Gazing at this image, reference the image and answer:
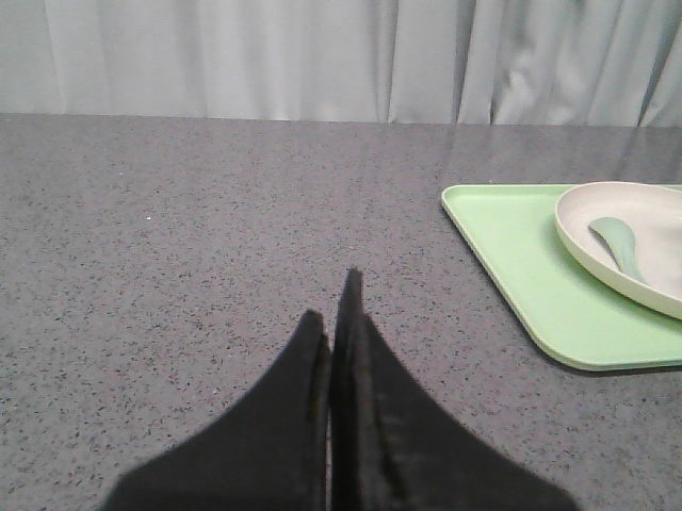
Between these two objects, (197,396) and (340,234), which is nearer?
(197,396)

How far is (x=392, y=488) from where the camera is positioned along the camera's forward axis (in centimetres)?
6.0

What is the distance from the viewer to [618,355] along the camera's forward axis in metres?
0.37

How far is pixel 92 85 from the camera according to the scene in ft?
2.25

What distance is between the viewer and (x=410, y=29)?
710 millimetres

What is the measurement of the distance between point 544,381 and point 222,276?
0.25 m

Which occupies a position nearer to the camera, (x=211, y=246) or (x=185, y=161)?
(x=211, y=246)

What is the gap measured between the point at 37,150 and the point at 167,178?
0.536 feet

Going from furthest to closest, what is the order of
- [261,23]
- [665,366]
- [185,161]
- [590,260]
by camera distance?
[261,23] → [185,161] → [590,260] → [665,366]

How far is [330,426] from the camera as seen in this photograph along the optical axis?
105 mm

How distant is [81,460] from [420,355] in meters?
0.21

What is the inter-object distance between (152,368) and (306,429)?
0.29 m

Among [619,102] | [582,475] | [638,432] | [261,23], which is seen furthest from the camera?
[619,102]

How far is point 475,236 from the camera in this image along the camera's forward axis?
0.49 metres

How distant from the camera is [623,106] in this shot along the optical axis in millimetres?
834

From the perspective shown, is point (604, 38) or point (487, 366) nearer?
point (487, 366)

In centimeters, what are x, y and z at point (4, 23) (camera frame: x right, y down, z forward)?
(-40.3, -24.9, 62.8)

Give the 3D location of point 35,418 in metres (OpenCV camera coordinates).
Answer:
(-0.170, 0.104, 0.292)

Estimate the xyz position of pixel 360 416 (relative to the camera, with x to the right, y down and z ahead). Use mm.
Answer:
(3, 28, 79)

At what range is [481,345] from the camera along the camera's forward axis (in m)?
0.37

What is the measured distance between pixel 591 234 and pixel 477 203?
0.374ft

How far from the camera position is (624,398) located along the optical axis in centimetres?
33.9

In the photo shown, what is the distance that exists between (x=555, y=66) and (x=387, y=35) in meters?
0.27
